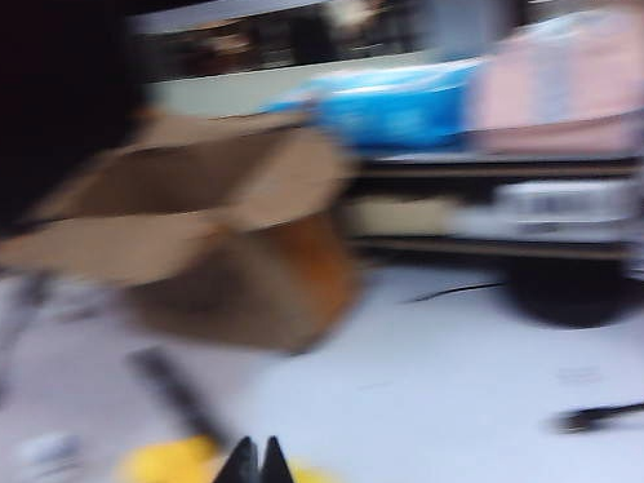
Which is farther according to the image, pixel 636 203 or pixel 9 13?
pixel 9 13

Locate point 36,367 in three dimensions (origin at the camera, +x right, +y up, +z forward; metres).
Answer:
(-0.244, -0.107, 0.508)

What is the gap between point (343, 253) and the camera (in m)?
0.461

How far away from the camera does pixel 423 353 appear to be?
424mm

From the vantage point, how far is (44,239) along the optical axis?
1.425 feet

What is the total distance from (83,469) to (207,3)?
446mm

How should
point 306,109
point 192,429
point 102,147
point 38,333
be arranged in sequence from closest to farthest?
point 192,429
point 306,109
point 38,333
point 102,147

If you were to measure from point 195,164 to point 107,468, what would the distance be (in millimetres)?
244

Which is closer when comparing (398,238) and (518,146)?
(518,146)

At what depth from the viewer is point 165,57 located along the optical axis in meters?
0.739

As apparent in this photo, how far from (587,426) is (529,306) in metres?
0.116

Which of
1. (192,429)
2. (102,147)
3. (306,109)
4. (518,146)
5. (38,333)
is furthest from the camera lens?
(102,147)

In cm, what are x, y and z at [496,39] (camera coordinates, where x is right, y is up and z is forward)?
(16.2, 18.8, 54.1)

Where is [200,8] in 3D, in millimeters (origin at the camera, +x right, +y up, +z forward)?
(-126, 243, 603)

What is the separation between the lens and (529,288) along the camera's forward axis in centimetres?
44.2

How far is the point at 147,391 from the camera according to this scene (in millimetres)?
446

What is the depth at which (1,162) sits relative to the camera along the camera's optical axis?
2.066ft

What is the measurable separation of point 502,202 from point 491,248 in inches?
1.59

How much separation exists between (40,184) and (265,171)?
14.84 inches

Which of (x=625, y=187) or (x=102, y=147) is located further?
(x=102, y=147)

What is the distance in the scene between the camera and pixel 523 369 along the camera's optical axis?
1.276 feet

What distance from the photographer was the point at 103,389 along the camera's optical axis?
458 mm

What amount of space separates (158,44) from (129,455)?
50.1cm
